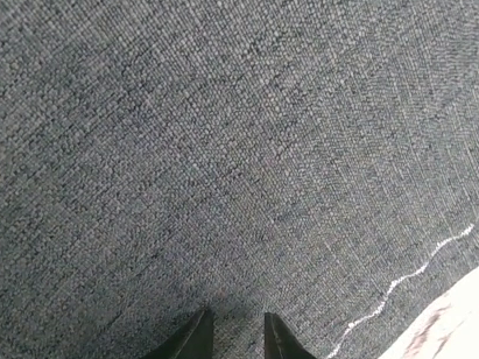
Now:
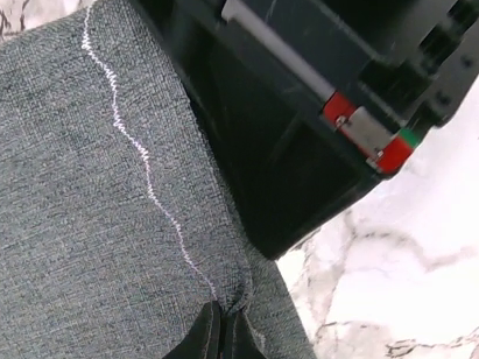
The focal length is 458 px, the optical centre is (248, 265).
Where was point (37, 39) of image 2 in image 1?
out of view
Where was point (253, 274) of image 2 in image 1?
moved
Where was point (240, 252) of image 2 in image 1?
moved
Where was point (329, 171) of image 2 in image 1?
moved
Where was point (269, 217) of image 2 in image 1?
moved
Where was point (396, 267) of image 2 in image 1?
out of view
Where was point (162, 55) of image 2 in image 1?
out of view
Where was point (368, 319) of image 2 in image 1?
out of view
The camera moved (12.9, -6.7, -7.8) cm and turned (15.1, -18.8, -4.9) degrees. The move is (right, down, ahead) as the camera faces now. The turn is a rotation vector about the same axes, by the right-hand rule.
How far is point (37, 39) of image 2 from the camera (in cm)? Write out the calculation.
Same point in image 1: out of view, so can't triangulate
Depth by eye ≈ 13.4 cm
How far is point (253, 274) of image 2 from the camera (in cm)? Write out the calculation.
Same point in image 1: it moved, so can't triangulate
Depth by eye ≈ 16.3 cm
